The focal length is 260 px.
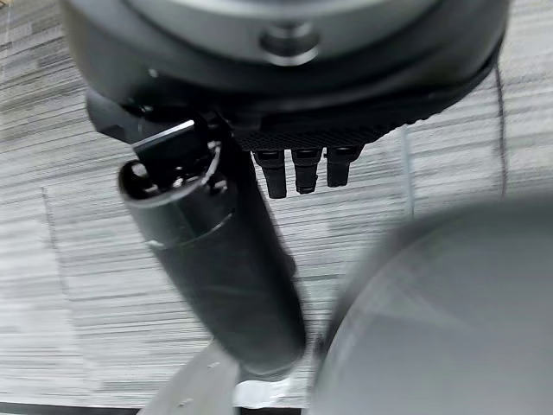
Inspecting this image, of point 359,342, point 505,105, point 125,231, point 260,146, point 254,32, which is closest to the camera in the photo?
point 254,32

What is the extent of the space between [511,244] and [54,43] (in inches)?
37.85

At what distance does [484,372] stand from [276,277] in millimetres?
158

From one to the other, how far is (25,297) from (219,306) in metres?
0.998

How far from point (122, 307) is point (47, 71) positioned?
632 millimetres

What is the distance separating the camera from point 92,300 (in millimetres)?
709

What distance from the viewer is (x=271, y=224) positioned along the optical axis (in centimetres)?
8.2

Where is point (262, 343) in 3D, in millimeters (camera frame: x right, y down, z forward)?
(-4, 39, 82)

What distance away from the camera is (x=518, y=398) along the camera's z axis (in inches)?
5.58

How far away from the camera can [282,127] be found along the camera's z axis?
0.211ft

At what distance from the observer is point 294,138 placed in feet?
0.230

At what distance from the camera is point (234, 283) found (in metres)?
0.068

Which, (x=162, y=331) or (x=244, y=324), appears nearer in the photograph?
(x=244, y=324)

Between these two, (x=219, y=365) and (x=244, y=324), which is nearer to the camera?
(x=244, y=324)

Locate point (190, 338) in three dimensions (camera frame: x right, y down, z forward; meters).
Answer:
(-0.217, 0.311, 0.671)

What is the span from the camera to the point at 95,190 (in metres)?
0.671

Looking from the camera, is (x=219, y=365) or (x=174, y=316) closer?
(x=219, y=365)

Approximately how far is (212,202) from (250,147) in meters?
0.021

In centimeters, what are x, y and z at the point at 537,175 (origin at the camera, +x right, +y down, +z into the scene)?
(50.6, -7.9, 50.3)

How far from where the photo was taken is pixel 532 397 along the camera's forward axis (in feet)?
0.461

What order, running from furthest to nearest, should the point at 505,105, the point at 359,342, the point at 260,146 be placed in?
the point at 505,105 → the point at 359,342 → the point at 260,146

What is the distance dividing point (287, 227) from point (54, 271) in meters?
0.655

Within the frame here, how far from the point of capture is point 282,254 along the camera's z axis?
8.0cm
